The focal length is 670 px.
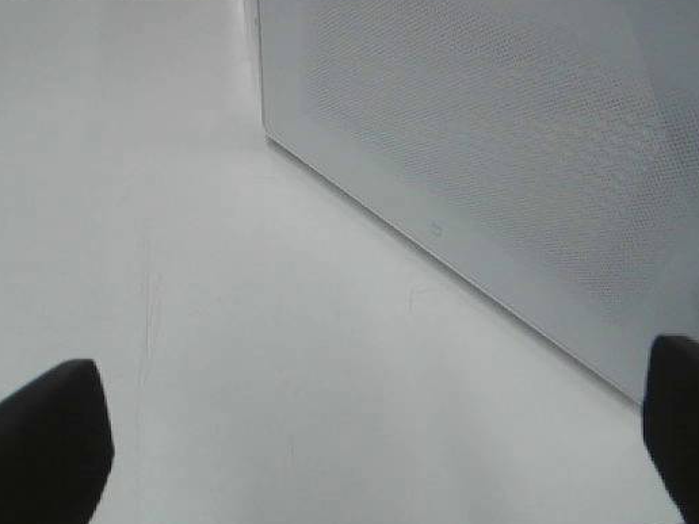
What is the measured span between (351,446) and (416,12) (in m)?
0.244

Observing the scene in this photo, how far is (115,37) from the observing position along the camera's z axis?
634mm

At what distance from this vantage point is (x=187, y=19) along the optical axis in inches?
25.98

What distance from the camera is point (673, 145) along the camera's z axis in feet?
0.952

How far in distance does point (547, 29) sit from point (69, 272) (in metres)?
0.338

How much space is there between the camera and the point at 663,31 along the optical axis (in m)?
0.266

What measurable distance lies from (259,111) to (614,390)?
358 millimetres

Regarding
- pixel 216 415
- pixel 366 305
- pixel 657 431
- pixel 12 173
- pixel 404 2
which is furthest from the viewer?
pixel 12 173

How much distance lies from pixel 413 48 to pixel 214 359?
0.726 feet

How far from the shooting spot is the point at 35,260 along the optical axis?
46.3 cm

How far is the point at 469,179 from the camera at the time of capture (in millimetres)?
397

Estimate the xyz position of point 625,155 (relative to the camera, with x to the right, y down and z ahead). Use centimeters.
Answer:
(13.1, -5.1, 31.1)

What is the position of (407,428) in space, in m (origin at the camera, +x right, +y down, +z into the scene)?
(0.034, 0.097, 0.396)

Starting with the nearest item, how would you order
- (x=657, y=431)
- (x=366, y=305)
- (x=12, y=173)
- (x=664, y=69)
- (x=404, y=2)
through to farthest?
1. (x=657, y=431)
2. (x=664, y=69)
3. (x=404, y=2)
4. (x=366, y=305)
5. (x=12, y=173)

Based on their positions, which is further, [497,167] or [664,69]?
[497,167]

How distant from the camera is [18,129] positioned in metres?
0.547

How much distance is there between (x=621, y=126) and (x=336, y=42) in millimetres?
188

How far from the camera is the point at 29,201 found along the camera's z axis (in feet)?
1.632

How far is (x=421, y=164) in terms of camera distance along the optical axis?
0.421 m

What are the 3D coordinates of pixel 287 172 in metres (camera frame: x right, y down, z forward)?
(-0.049, -0.071, 0.528)

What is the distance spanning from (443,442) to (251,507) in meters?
0.112

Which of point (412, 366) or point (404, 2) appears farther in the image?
point (412, 366)
